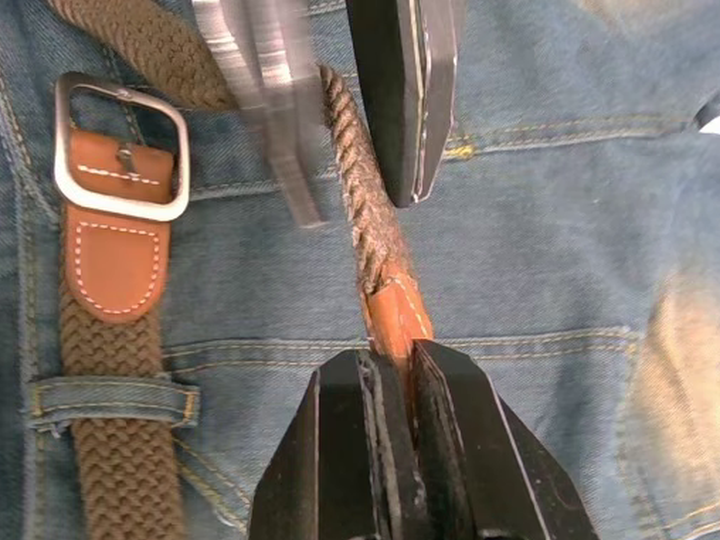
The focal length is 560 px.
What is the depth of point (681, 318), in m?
0.278
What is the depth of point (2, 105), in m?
0.179
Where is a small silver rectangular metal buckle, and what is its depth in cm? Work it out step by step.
Pixel: (80, 196)
Edges: (56, 145), (189, 148)
Size in pixels = √((189 − 56)² + (148 − 145)²) = 133 px
True size ≈ 4.0 cm
Depth = focal length × true size ÷ size in pixels = 560 × 4.0 ÷ 133 = 16.8 cm
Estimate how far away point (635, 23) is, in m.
0.298
